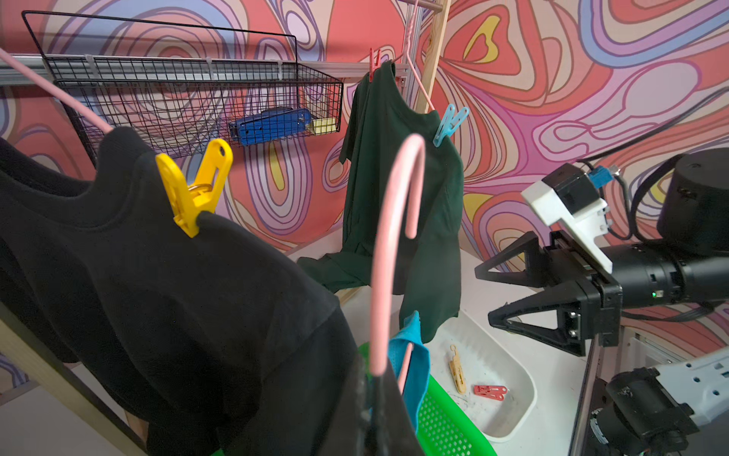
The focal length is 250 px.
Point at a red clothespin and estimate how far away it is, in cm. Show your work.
Location: (489, 391)
Endpoints: (474, 392), (506, 393)
Apparent size = sqrt((506 - 474)**2 + (393 - 392)**2) = 32 px
Physical size ~ 5.6 cm
Distance from the camera = focal length * physical size / apparent size = 250 * 5.6 / 32 = 43.8 cm
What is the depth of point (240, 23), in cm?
48.4
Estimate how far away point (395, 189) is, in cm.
7.1
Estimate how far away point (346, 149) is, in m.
0.69
